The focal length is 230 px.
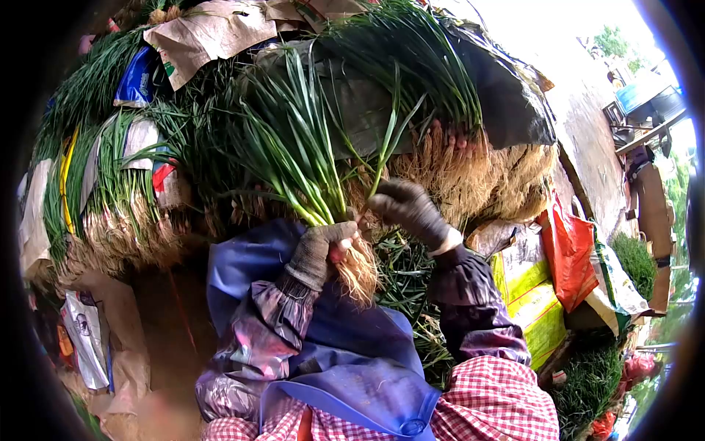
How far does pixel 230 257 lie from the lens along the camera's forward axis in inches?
12.15

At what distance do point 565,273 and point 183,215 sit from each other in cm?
179.0

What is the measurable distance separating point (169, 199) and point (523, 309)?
147.9 centimetres

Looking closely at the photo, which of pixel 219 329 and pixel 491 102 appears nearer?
pixel 219 329

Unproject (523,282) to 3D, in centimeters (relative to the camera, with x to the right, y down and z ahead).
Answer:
(81.5, 30.7, 88.5)

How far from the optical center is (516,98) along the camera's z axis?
34.0cm

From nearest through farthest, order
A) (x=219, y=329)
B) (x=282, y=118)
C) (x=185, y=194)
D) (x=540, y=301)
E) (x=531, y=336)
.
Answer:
(x=219, y=329), (x=282, y=118), (x=185, y=194), (x=531, y=336), (x=540, y=301)

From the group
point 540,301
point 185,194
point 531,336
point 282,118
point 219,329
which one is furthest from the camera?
point 540,301

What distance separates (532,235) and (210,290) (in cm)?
131.0

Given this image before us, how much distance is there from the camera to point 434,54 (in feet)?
1.140

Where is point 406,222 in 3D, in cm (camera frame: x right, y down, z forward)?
(6.5, 0.1, 31.3)

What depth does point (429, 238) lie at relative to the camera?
0.305 m

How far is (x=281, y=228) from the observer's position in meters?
0.346

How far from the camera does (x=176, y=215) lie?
1.677ft

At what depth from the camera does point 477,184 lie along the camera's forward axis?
46.2cm

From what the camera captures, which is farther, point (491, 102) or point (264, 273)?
point (491, 102)

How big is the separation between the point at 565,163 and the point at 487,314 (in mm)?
1813

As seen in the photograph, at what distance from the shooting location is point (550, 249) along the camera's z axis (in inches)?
35.97

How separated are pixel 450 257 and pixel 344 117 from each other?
0.317 m

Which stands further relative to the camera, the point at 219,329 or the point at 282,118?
the point at 282,118

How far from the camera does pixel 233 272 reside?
11.83 inches

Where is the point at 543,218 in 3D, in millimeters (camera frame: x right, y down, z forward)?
(1014, -14, 953)

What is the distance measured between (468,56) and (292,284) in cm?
55.6
